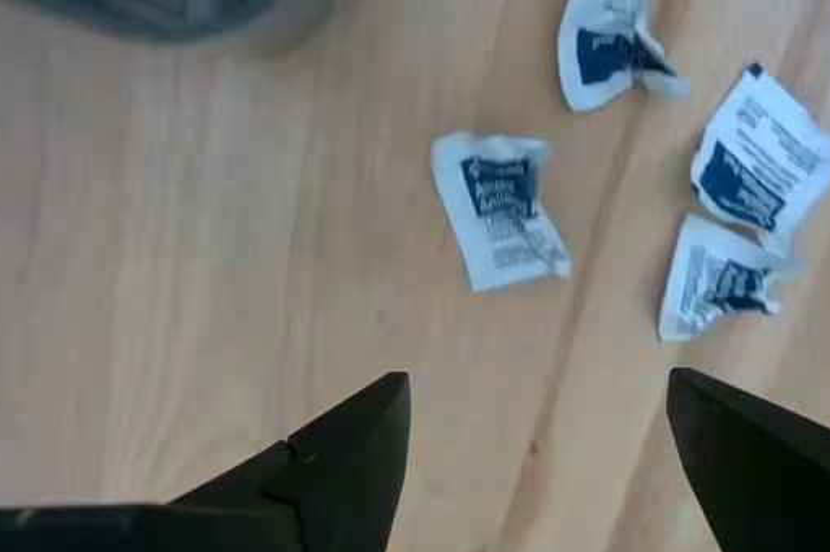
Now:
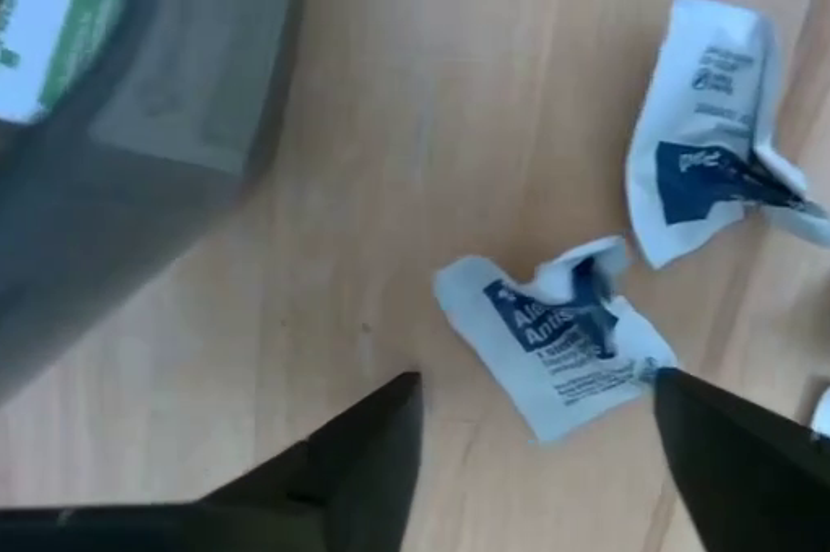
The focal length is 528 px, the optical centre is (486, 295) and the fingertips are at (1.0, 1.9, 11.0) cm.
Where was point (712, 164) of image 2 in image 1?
[611, 43]
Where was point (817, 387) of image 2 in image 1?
[680, 214]
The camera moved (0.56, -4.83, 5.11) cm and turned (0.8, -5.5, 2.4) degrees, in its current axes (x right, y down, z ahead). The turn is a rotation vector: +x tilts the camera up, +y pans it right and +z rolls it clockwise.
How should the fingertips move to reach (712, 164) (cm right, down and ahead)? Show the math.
In image 1: (611, 43)
Lens distortion: small
Corrected for the turn = (611, 43) rotated by (-0.8, 5.5, -2.4) degrees = (654, 39)
Disparity in y = 39 − 164 = -125 px
Pixels from centre = 39 − 295 = -256 px
Depth = (focal length × move down − pixels from centre × move ahead) / disparity = (528 × (-4.83) − (-256) × 5.11) / (-125) = (-2550.24 − (-1308.16)) / (-125) = -1242.08 / (-125) = 9.9 cm
Right of the camera = (x − centre x) × depth / focal length = (712 − 486) × 9.9 / 528 = 4.2 cm
Down from the camera = (y − centre y) × depth / focal length = (164 − 295) × 9.9 / 528 = -2.5 cm
Offset = (right, down, depth) − fingertips = (4.2, -2.5, 9.9) − (1.0, 1.9, 11.0) = (3.2, -4.4, -1.1) cm
Is that point where the fingertips would close? no
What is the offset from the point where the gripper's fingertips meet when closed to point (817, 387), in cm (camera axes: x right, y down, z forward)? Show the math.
In image 1: (680, 214)
Lens distortion: small
Corrected for the turn = (680, 214) rotated by (-0.8, 5.5, -2.4) degrees = (736, 209)
Disparity in y = 209 − 387 = -178 px
Pixels from centre = 209 − 295 = -86 px
Depth = (focal length × move down − pixels from centre × move ahead) / disparity = (528 × (-4.83) − (-86) × 5.11) / (-178) = (-2550.24 − (-439.46)) / (-178) = -2110.78 / (-178) = 11.9 cm
Right of the camera = (x − centre x) × depth / focal length = (817 − 486) × 11.9 / 528 = 7.5 cm
Down from the camera = (y − centre y) × depth / focal length = (387 − 295) × 11.9 / 528 = 2.1 cm
Offset = (right, down, depth) − fingertips = (7.5, 2.1, 11.9) − (1.0, 1.9, 11.0) = (6.5, 0.2, 0.9) cm
Is that point where the fingertips would close? no
